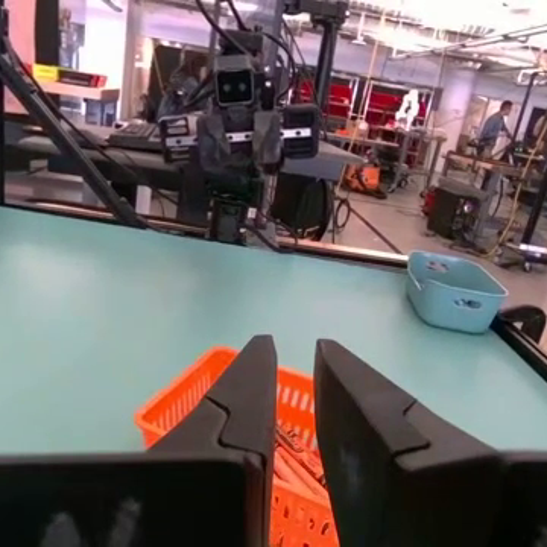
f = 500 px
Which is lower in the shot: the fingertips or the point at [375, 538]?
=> the point at [375, 538]
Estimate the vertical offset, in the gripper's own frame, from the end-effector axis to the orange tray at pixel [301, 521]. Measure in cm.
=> down 15.2 centimetres
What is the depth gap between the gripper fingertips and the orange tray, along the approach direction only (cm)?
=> 9.9 centimetres
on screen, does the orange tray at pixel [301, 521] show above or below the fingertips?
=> below
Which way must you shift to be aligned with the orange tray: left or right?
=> right
